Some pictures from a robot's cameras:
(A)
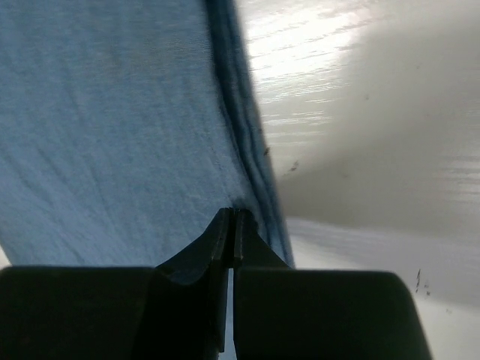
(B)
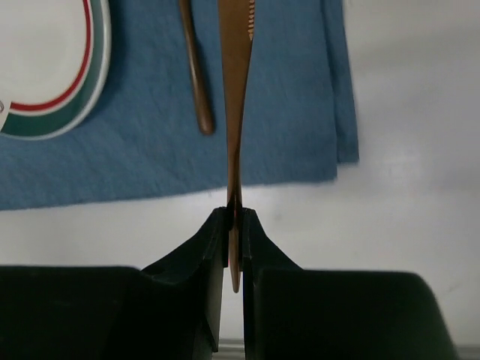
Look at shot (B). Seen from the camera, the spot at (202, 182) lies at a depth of 25 cm.
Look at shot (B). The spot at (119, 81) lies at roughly 23 cm from the camera.
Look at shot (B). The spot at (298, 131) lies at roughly 21 cm from the camera.
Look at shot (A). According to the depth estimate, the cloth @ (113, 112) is 16 cm from the camera.
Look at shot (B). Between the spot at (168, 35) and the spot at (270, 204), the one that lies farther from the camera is the spot at (270, 204).
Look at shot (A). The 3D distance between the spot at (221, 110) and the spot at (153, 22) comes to 4 cm.
